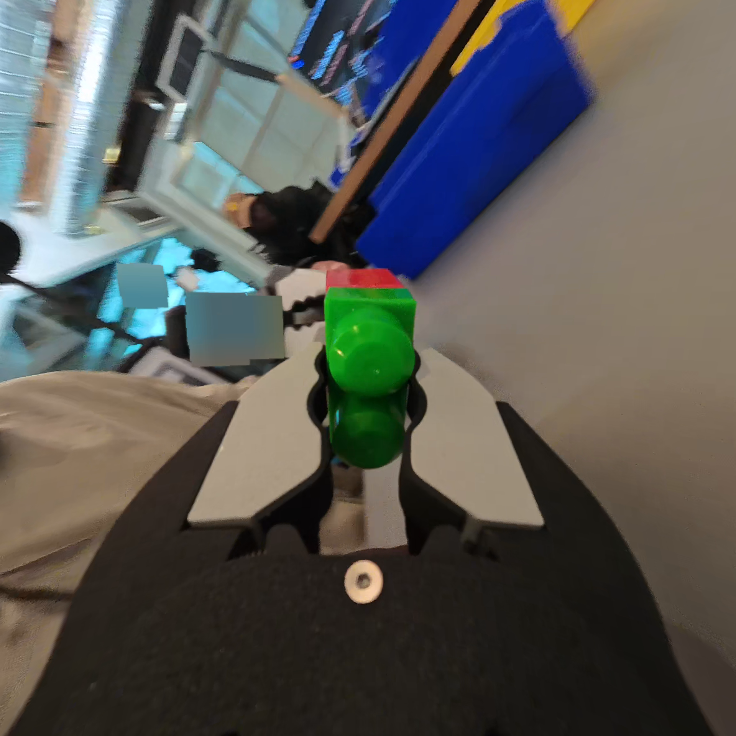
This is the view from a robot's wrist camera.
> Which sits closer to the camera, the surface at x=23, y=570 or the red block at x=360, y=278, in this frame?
red block at x=360, y=278
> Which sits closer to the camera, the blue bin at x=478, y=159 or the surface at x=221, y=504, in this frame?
surface at x=221, y=504
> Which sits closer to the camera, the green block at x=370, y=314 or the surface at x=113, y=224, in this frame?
green block at x=370, y=314
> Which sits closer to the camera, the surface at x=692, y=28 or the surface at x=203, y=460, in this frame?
surface at x=203, y=460
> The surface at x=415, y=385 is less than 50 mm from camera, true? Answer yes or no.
No
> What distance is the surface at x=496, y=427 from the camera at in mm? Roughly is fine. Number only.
84
